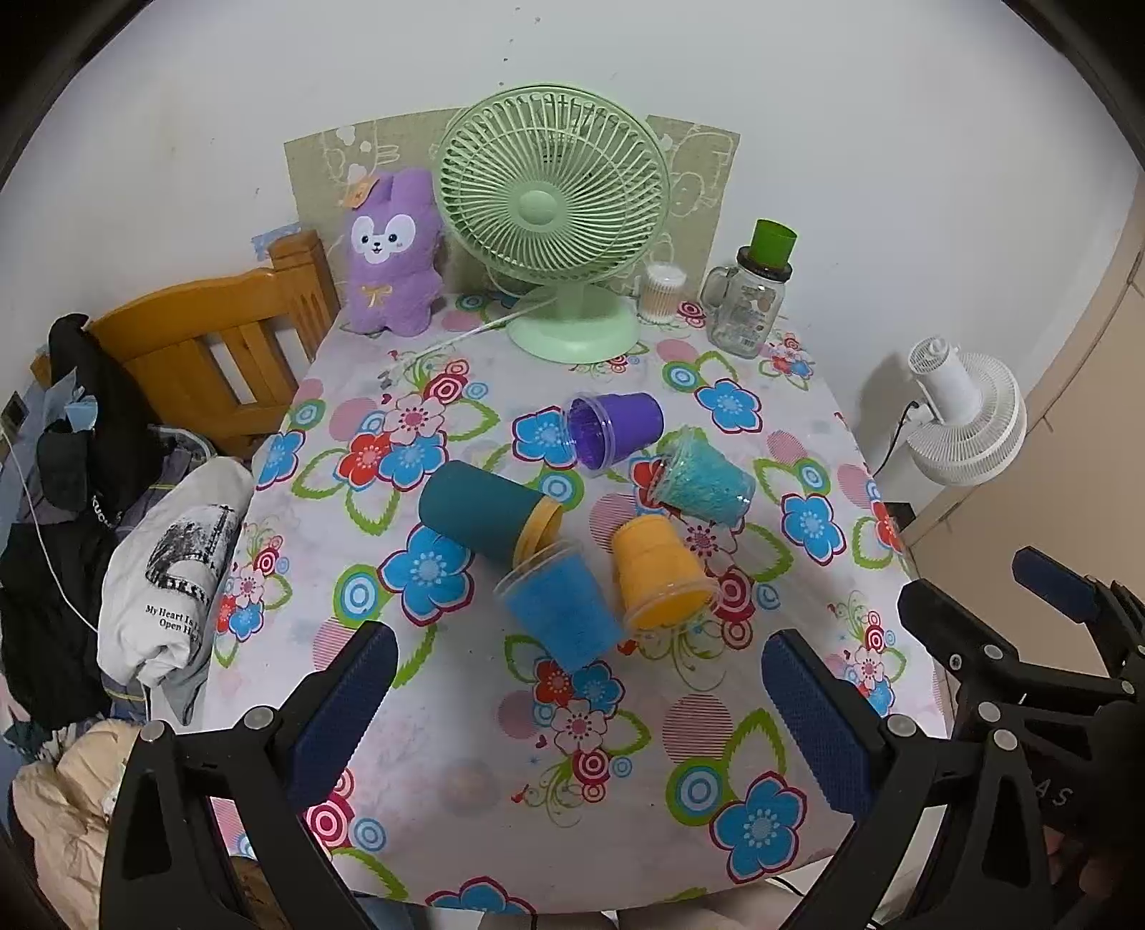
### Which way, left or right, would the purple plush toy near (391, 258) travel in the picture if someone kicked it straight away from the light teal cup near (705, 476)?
left

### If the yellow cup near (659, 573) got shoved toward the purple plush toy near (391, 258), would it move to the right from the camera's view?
no

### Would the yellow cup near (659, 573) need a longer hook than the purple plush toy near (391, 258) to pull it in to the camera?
no

